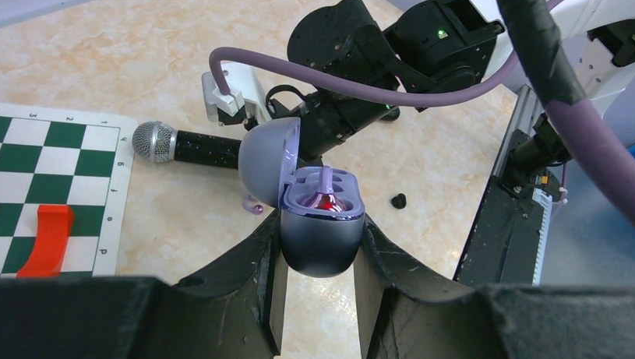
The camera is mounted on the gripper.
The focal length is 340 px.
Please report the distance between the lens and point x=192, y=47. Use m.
approx. 0.550 m
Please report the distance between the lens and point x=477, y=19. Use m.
approx. 0.277 m
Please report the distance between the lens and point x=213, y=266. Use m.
approx. 0.085 m
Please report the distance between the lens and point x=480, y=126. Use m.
approx. 0.708 m
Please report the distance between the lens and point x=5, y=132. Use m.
approx. 0.384 m
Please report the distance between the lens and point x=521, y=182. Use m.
approx. 0.633 m
